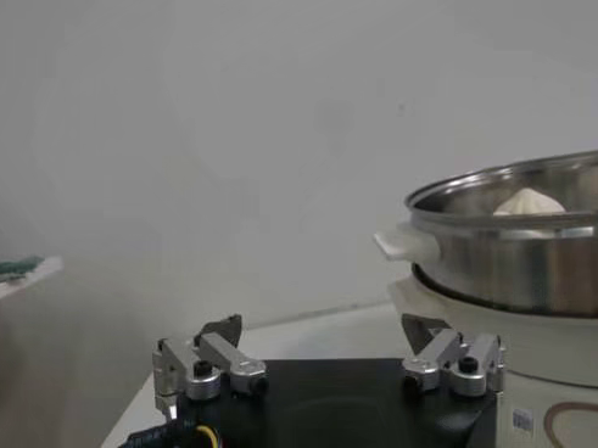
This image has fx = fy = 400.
range to point column 481, row 185 (inches): 19.2
proximity winner point column 462, row 241 vs point column 121, row 189: point column 462, row 241
point column 116, row 276 distance from viewpoint (inches): 28.5
direct distance point column 462, row 241–point column 261, row 328 (inches): 19.3
depth gap point column 261, row 328 vs point column 480, row 228 (inches): 17.0
point column 339, row 28 range from camera (inches): 24.6
